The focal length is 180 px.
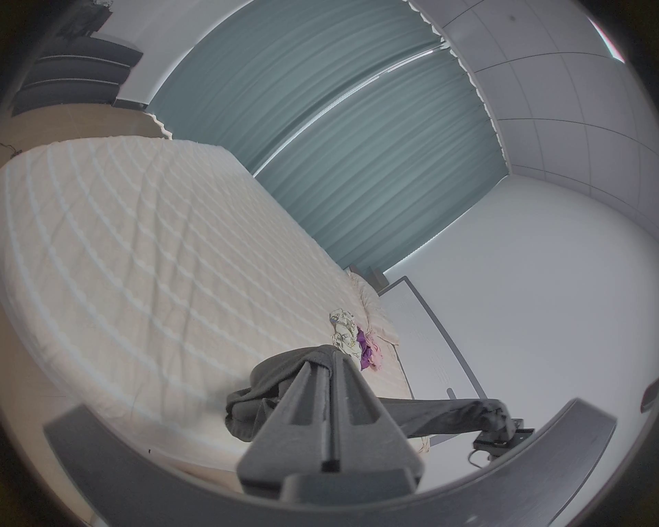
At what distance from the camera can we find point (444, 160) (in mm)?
1537

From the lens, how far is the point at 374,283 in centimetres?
201.6

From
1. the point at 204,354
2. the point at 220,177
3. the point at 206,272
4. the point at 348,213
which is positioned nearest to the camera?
the point at 204,354

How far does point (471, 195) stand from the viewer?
5.680ft

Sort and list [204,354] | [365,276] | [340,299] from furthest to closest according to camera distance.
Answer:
[365,276], [340,299], [204,354]

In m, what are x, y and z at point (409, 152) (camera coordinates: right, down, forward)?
(0.802, -1.100, 1.499)

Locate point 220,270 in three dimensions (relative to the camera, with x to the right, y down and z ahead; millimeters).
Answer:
(-321, 22, 477)

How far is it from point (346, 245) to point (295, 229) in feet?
2.66

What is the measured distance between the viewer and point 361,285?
1598 mm

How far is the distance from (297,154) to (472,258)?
1.90 m

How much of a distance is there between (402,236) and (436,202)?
0.56 meters

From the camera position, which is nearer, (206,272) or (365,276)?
(206,272)

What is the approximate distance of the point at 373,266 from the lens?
84.21 inches

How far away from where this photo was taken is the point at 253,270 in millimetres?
608

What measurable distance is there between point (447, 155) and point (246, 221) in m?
2.05

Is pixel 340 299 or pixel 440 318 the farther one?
pixel 440 318

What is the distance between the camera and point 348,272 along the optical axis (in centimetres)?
175.9

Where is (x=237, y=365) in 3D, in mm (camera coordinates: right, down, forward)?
(-207, 231, 341)

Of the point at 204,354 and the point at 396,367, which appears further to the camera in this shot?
the point at 396,367

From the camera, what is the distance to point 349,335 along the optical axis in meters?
0.78

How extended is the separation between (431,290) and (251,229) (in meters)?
1.57

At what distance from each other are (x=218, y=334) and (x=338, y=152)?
1.67 m

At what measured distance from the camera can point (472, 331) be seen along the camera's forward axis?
1.02 meters
